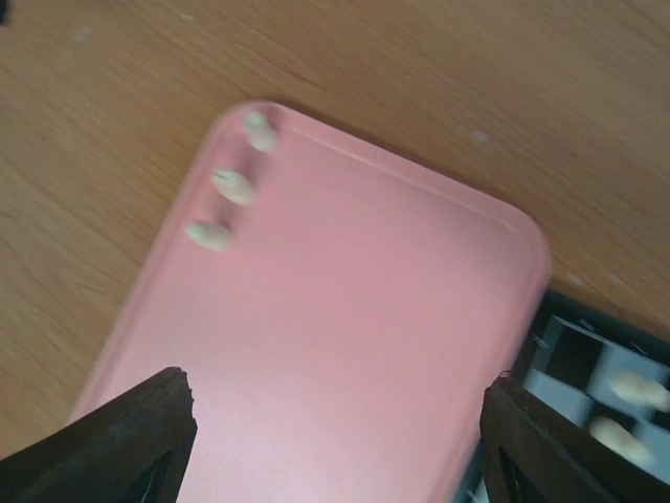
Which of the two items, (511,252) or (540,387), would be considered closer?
(540,387)

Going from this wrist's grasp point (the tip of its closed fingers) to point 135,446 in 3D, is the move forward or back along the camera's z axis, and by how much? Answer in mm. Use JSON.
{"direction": "back", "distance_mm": 27}

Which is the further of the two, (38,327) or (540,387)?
(38,327)

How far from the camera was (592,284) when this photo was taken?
0.820ft

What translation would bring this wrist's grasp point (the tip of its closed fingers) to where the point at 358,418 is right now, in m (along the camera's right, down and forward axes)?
(0.013, 0.068, 0.154)

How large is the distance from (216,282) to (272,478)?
12.5 cm

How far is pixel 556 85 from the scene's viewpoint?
0.261 m

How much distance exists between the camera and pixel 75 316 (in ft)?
0.870

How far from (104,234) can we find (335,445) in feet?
0.660

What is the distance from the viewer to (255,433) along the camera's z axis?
0.251 meters

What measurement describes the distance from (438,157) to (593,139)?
0.323ft

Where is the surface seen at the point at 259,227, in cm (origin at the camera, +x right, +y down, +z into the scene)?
(-4.9, -1.5, 26.2)

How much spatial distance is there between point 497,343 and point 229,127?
213 millimetres

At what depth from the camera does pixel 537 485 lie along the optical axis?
0.070 metres

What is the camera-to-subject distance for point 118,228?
26.9cm

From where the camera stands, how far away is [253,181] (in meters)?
0.264

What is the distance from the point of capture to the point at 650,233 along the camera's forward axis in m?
0.250

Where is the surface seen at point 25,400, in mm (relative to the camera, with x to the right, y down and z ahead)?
(-200, 97, 262)

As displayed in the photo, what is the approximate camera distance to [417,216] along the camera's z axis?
25.7 cm

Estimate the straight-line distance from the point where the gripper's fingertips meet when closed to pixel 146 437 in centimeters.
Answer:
4.2

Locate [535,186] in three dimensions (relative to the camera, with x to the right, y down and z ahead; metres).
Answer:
(0.126, -0.041, 0.257)

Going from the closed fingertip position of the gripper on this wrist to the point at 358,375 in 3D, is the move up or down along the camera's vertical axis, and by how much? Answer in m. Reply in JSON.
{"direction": "down", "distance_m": 0.043}

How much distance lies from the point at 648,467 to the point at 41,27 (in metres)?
0.471

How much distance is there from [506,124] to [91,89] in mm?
278

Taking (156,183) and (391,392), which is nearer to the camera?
(391,392)
